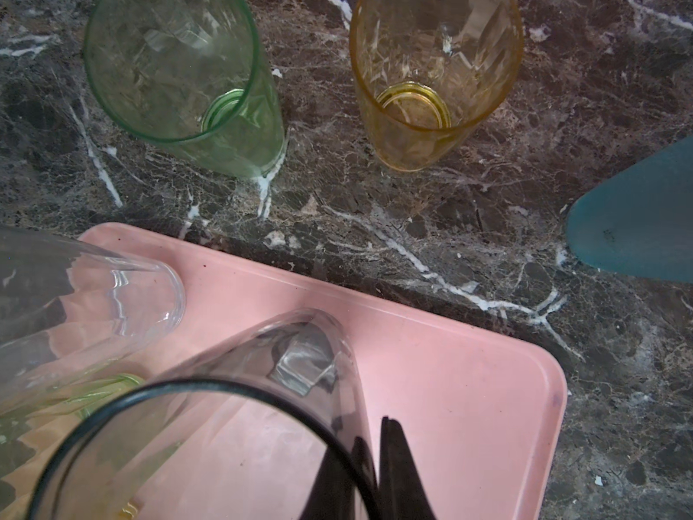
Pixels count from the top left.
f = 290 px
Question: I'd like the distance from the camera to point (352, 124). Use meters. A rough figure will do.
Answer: 0.23 m

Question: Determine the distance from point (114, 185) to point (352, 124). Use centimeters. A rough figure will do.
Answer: 19 cm

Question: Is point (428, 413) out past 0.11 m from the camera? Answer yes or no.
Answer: yes

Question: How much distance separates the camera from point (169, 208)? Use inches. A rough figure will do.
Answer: 9 in

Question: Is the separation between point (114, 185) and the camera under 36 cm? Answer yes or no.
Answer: yes

